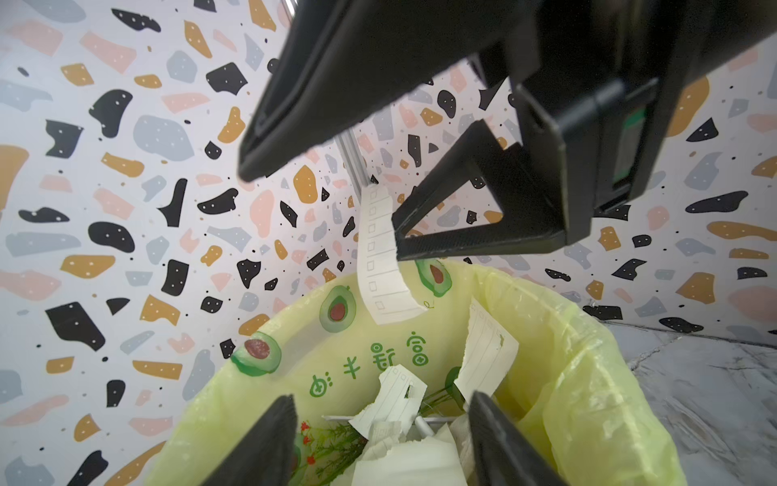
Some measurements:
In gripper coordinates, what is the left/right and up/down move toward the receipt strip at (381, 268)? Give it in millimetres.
left 1 millimetre; up 26 millimetres
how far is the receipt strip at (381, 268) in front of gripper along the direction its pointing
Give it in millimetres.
45 millimetres
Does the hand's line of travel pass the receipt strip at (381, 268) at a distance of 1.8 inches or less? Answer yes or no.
yes
